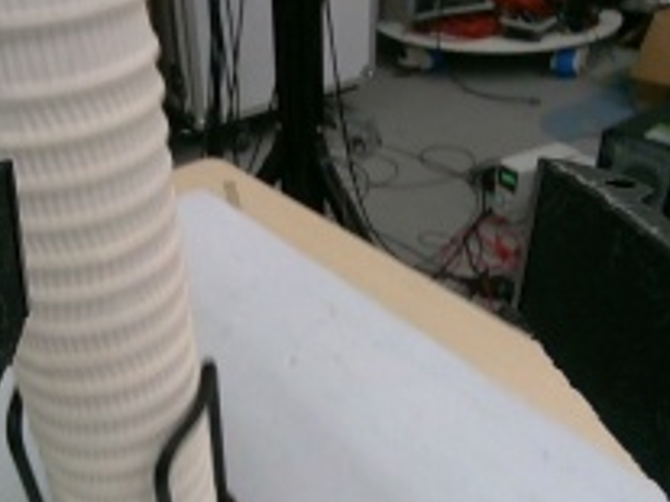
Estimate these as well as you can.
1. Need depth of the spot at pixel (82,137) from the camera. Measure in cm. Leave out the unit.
20.8
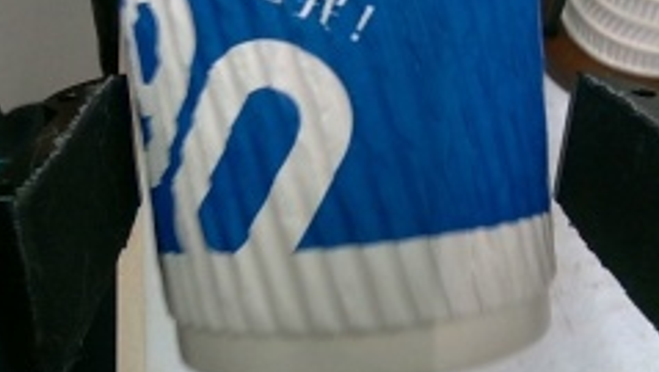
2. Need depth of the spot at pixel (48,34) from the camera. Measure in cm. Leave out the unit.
125.3
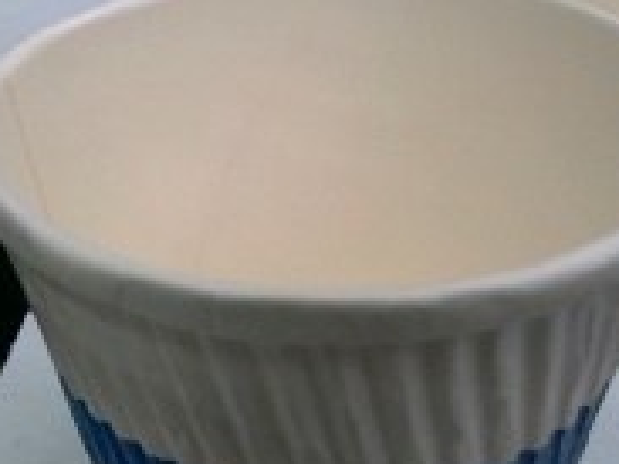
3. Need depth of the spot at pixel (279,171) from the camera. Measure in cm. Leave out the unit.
11.6
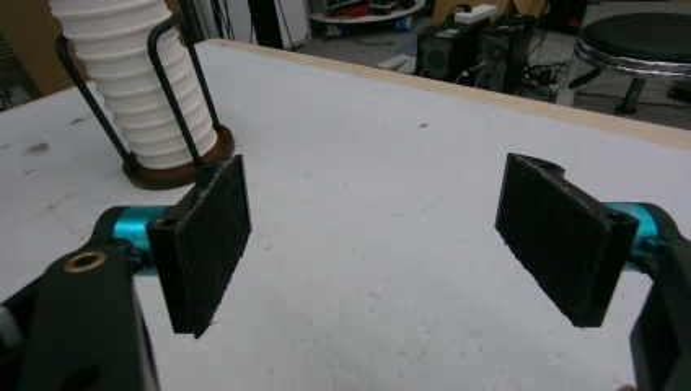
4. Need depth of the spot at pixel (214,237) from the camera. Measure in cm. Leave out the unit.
8.3
